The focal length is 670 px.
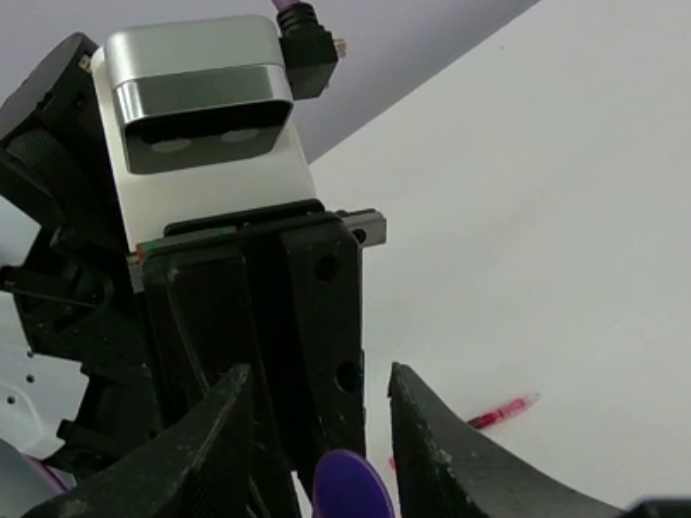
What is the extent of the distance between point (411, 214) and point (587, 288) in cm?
19.2

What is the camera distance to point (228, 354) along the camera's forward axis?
18.5 centimetres

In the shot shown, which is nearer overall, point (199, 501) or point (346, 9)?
point (199, 501)

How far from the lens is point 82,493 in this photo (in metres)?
0.080

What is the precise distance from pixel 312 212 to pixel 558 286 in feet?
1.316

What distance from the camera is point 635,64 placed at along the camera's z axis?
0.698 metres

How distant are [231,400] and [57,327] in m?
0.221

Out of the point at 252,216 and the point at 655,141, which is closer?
the point at 252,216

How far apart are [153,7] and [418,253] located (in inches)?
13.89

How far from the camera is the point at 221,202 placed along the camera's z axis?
7.86 inches

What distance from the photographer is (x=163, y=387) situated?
0.672 ft

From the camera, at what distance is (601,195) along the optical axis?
23.83 inches

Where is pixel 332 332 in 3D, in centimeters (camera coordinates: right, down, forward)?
(-0.4, 2.1, 19.3)

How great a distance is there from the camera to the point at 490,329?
1.822ft

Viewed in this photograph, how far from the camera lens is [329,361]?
0.193 meters

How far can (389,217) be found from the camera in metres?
0.677

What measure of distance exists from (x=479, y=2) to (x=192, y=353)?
30.82 inches

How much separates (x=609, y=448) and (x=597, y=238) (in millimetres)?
191

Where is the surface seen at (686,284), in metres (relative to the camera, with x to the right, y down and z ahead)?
(0.264, 0.020, 0.521)

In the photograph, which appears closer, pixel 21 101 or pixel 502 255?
pixel 21 101

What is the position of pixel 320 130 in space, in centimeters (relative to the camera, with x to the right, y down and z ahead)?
(-3.1, -15.8, 83.7)

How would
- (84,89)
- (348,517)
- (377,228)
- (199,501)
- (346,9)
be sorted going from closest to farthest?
(199,501) → (348,517) → (377,228) → (84,89) → (346,9)

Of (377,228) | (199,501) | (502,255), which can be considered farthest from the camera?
(502,255)
